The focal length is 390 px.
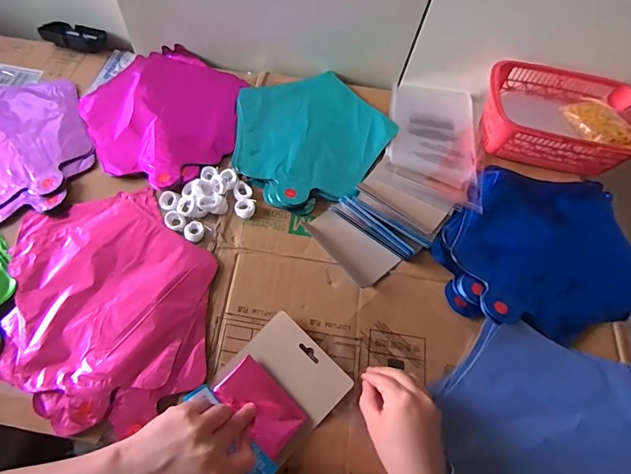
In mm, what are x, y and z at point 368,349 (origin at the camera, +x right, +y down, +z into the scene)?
(60, 132, 471)

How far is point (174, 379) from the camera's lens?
422 mm

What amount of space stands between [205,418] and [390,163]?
40.6 centimetres

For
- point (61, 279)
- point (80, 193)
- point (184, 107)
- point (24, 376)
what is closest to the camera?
point (24, 376)

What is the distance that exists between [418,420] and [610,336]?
0.996ft

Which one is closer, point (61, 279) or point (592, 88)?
point (61, 279)

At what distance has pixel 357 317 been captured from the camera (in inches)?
19.05

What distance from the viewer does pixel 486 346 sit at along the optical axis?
0.481m

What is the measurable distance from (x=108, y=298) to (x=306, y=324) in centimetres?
24.0

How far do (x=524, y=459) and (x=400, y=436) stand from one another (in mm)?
164

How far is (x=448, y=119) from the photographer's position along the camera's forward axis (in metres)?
0.651

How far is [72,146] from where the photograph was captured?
0.544 meters

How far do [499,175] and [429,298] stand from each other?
8.80 inches

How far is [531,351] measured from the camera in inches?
18.77

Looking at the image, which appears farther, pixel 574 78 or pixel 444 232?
pixel 574 78

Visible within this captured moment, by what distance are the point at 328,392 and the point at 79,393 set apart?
10.52 inches

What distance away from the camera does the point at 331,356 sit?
0.459m

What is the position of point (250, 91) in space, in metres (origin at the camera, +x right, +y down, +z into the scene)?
(-0.109, -0.238, 0.635)

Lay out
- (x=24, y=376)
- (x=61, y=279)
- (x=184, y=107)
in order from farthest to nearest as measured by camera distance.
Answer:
(x=184, y=107) → (x=61, y=279) → (x=24, y=376)

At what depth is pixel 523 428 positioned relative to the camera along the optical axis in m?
0.448

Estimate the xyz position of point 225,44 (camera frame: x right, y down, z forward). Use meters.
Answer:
(-0.152, -0.321, 0.644)

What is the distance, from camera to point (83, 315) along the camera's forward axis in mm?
438

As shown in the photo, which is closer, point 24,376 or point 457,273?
point 24,376
